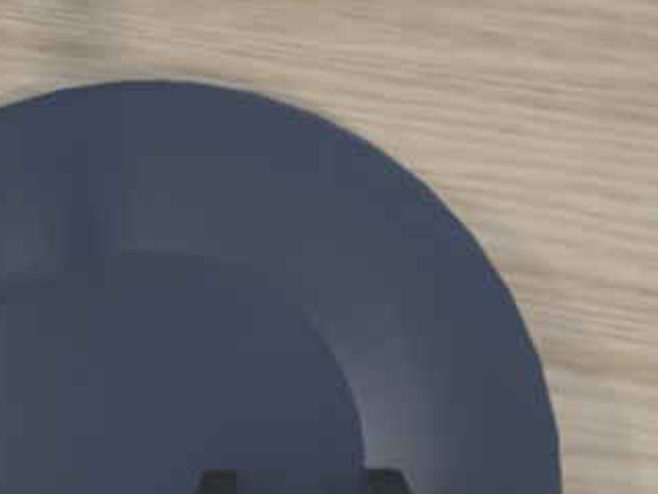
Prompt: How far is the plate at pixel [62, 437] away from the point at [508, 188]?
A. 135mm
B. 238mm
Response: A

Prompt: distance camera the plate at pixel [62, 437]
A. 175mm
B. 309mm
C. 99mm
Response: A

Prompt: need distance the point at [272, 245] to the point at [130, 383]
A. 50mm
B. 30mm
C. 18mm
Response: A

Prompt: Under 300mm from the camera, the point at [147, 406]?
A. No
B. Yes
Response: B

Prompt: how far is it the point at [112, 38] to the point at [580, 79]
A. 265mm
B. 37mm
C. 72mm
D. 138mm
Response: D

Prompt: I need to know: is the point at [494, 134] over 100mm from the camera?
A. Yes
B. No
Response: A

